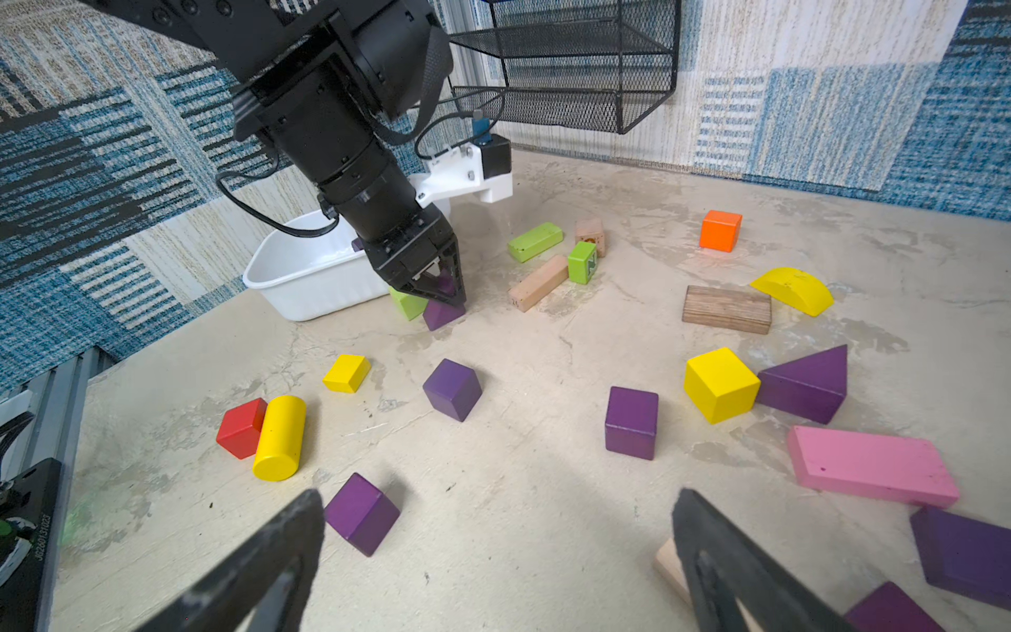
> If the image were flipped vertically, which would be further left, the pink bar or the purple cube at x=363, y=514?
the purple cube
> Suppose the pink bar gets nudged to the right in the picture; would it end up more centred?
no
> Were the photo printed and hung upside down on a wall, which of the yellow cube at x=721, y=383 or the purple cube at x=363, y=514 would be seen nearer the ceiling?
the purple cube
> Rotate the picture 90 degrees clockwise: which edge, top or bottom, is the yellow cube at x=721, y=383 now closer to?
bottom
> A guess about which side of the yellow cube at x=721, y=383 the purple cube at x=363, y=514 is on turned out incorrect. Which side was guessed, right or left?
right
